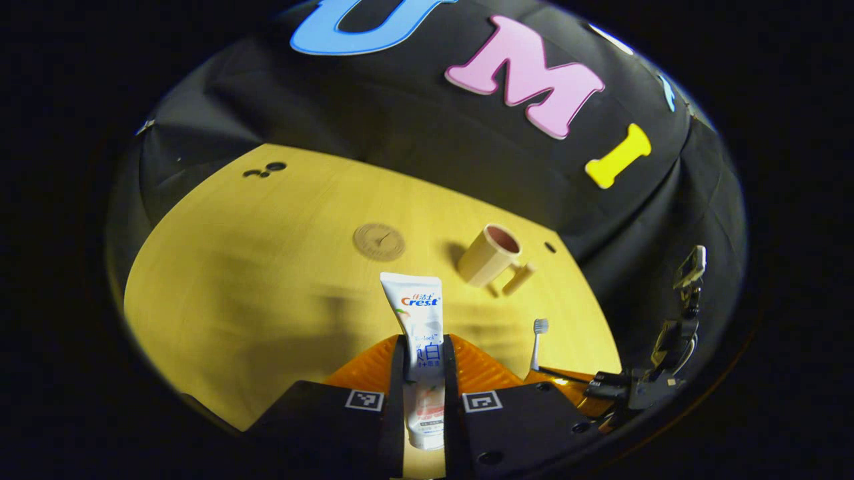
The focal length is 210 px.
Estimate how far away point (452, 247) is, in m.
0.45
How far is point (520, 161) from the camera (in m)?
0.50
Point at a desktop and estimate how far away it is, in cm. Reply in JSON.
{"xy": [266, 280], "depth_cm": 22.4}
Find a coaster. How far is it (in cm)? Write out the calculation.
Pixel: (379, 242)
Opposite edges: (353, 242), (405, 242)
Size in the image = 405 - 353 = 52 px
Physical size ≈ 9.4 cm
Depth = focal length × physical size / size in the image = 210 × 9.4 / 52 = 38.0 cm
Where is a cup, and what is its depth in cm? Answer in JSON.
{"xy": [492, 255], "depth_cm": 32.6}
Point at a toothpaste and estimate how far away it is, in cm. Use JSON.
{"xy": [421, 337], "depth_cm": 12.3}
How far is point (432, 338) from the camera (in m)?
0.12
